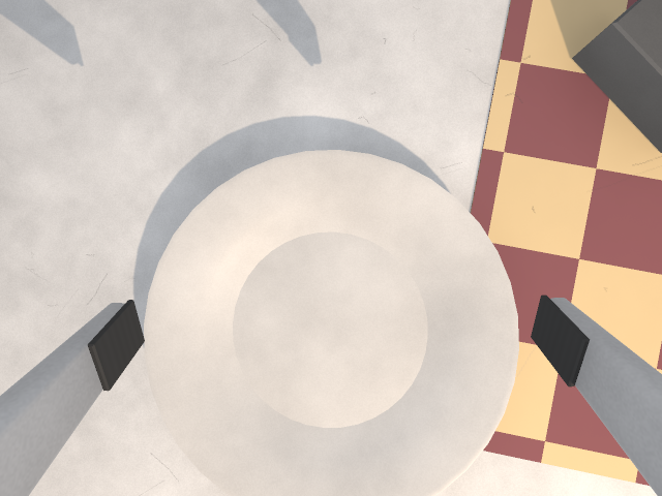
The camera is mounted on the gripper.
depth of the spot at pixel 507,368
approximately 19.2 cm

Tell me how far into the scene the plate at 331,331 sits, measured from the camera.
approximately 21.3 cm

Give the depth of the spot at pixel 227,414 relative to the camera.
approximately 20.8 cm

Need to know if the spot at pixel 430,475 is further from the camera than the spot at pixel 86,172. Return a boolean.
false

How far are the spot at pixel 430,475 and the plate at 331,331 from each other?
approximately 8.9 cm

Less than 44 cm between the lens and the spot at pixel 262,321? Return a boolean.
true

